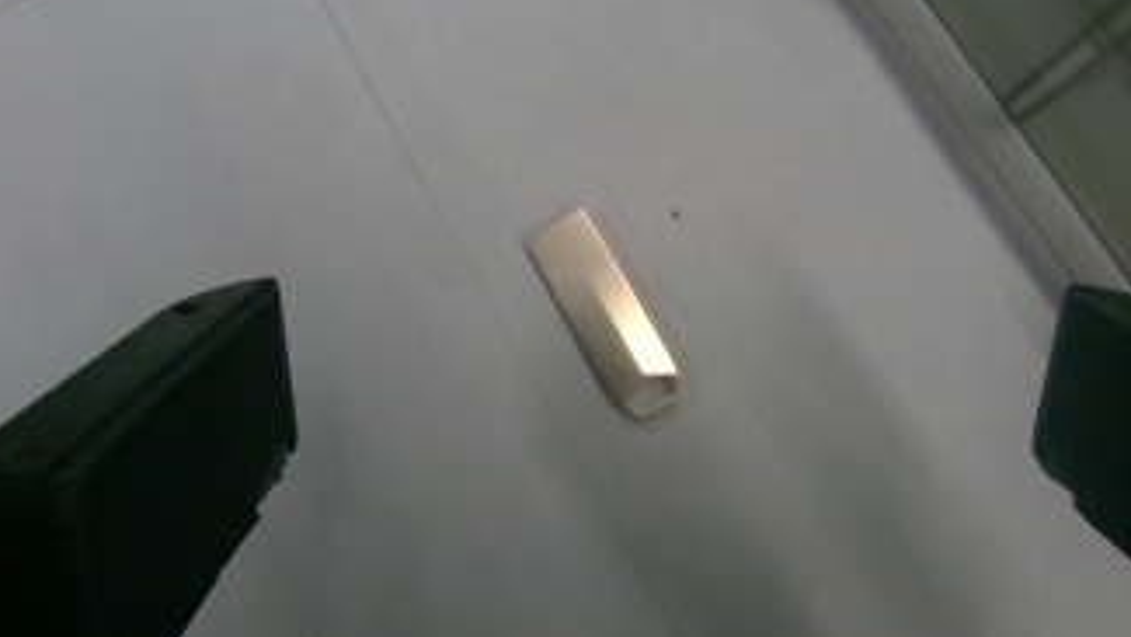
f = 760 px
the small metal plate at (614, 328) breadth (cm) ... 1.2
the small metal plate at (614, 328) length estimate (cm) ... 3.9
